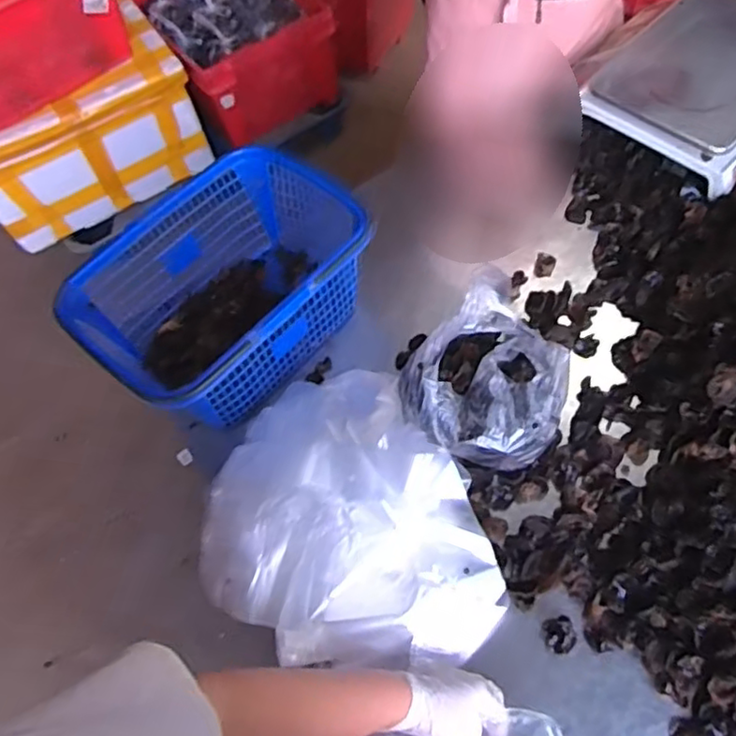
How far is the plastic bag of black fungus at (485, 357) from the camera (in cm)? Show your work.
Endpoints: (535, 330), (435, 444)
True size ~ 18.2 cm
Apparent size = sqrt((535 - 435)**2 + (444 - 330)**2) = 152 px
Focal length ~ 650 px
Distance from the camera = focal length * true size / apparent size = 650 * 18.2 / 152 = 77.8 cm
